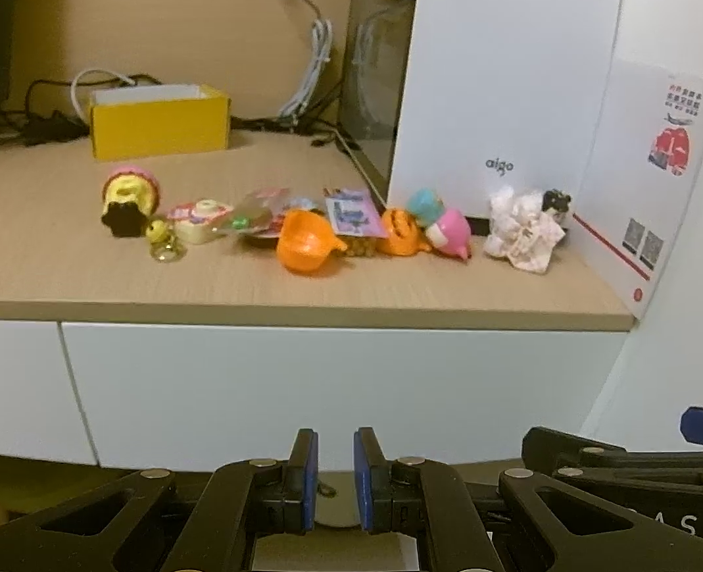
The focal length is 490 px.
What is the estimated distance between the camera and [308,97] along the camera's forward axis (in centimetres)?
65.5

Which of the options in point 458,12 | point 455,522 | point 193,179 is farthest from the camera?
point 193,179

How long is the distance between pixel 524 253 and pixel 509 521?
349mm

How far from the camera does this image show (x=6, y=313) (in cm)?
28.1

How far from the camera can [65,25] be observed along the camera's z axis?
55.6 cm

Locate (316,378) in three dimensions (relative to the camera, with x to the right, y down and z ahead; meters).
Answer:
(-0.024, 0.065, 0.345)

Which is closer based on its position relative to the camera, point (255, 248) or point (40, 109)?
point (255, 248)

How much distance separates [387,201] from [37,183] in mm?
377

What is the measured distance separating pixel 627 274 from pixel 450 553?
1.293 ft

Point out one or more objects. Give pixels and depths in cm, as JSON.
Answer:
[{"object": "leaning printed card", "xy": [659, 182], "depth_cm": 34.5}, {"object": "orange cup", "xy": [308, 245], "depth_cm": 35.6}, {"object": "white computer case", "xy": [515, 51], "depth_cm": 37.6}, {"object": "yellow box", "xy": [160, 120], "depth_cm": 52.9}]

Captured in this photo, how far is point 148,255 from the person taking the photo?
1.154 feet

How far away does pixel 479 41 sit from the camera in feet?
1.21

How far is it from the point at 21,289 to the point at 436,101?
0.35 m

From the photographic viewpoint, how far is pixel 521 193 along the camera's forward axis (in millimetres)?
437

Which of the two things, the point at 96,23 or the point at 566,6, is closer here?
the point at 566,6

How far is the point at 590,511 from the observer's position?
0.08 m

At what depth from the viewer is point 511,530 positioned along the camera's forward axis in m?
0.08

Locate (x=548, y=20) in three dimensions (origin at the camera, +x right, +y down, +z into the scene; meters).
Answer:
(0.172, -0.233, 0.365)
